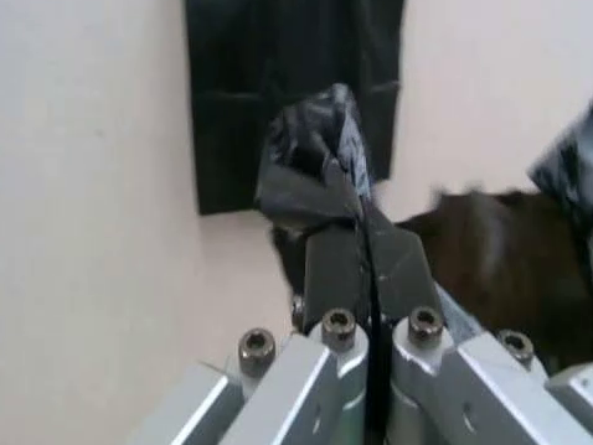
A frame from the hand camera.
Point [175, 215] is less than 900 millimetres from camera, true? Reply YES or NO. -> YES
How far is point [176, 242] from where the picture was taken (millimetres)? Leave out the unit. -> 576
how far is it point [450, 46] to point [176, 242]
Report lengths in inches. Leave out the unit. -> 19
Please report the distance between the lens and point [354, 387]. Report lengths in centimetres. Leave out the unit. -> 9
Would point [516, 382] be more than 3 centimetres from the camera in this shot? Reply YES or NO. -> YES
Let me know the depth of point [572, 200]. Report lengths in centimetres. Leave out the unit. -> 20
